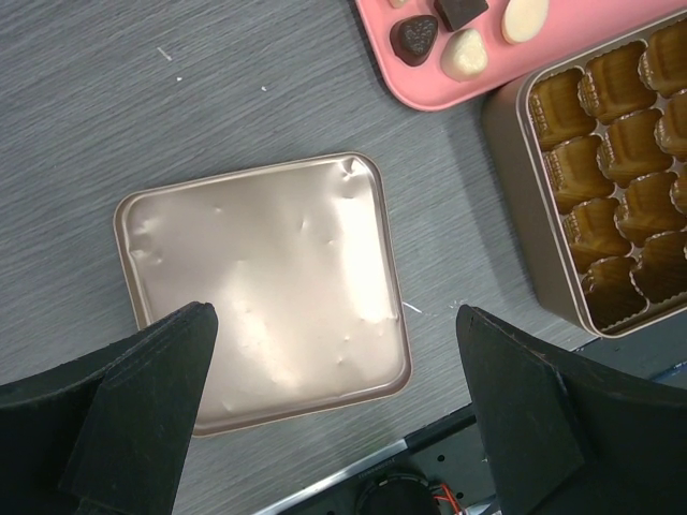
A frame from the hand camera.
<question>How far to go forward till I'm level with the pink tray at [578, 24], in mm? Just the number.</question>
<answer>233</answer>
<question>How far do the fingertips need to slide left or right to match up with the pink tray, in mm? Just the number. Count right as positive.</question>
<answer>170</answer>
